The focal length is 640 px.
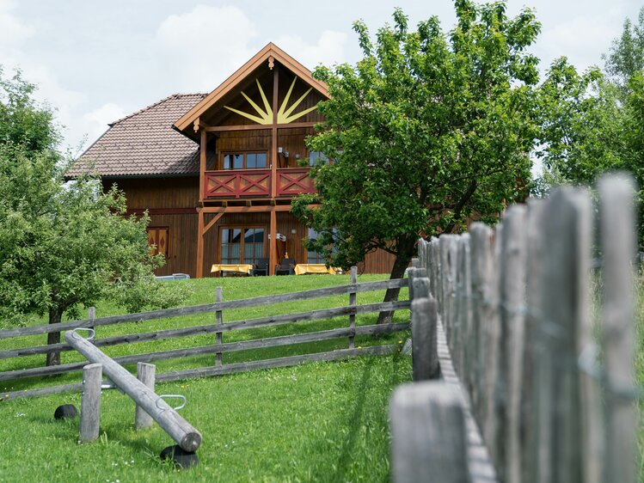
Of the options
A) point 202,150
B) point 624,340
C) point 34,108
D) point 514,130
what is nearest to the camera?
point 624,340

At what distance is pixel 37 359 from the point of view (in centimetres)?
1473

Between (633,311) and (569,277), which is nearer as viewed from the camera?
(569,277)

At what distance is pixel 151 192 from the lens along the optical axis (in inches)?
1105

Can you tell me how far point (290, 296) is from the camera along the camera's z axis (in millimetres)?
11234

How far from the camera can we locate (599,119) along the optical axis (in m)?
12.8

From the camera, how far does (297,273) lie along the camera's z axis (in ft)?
78.1

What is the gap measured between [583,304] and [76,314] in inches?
539

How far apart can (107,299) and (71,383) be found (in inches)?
92.4

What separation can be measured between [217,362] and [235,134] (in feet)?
55.8

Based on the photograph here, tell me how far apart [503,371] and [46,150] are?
1396cm

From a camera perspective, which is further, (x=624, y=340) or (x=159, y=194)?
(x=159, y=194)

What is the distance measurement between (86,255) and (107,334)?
3569 mm

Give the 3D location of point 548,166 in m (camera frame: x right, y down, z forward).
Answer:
(4.57, -1.52, 12.85)

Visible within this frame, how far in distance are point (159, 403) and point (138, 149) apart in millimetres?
23565

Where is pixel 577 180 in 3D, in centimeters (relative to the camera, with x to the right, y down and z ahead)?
(589, -142, 1470)

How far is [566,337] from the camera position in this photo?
1.13 m

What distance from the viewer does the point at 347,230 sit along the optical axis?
1282cm

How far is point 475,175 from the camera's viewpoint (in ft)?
38.5

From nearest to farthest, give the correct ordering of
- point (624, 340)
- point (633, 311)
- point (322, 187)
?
point (624, 340)
point (633, 311)
point (322, 187)

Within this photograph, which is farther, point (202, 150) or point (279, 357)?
point (202, 150)

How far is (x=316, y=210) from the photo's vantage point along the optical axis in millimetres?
13297

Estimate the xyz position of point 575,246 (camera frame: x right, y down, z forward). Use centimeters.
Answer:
(43, 1, 107)
